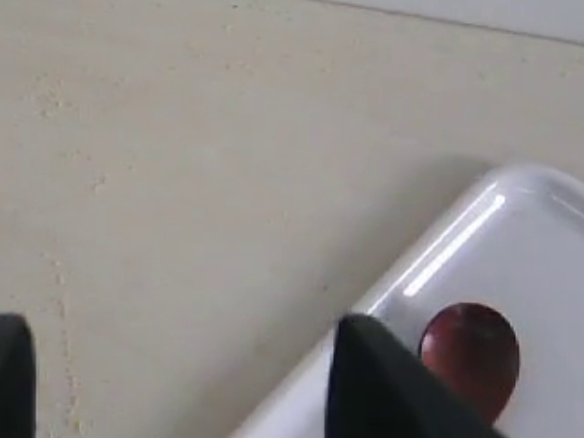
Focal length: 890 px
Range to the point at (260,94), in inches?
19.5in
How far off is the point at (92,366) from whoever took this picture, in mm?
429mm
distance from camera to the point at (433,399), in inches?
3.9in
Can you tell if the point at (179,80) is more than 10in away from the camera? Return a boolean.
true
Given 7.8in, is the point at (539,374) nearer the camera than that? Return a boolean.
false
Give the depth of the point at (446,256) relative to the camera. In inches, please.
17.3in
